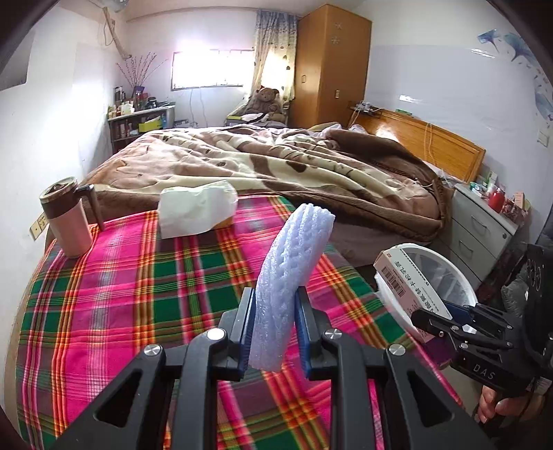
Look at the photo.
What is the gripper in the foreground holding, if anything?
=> It is holding a pale, whitish-lilac foam net sleeve between its two black fingers.
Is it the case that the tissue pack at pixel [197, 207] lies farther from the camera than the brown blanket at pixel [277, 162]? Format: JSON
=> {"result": false}
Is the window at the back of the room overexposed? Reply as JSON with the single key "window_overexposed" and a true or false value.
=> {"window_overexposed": true}
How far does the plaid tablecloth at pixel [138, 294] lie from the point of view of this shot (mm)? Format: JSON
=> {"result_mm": 244}
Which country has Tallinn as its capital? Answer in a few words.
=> Estonia
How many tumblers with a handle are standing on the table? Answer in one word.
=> One
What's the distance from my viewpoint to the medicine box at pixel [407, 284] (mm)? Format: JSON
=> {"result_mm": 170}
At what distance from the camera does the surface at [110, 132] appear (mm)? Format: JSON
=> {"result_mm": 1571}
